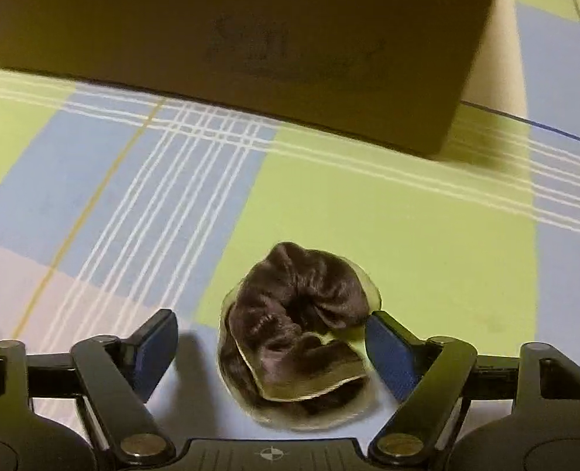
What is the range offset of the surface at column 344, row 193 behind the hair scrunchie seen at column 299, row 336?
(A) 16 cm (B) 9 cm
(B)
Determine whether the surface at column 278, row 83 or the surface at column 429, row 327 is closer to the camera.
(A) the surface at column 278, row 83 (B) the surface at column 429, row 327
(B)
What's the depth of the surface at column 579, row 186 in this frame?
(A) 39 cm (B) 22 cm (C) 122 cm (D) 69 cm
(B)
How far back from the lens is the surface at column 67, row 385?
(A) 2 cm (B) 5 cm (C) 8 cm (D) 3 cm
(C)
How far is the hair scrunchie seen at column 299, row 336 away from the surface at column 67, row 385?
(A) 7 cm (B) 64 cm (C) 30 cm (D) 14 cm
(A)
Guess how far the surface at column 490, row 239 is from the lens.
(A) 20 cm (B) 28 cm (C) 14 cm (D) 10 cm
(A)
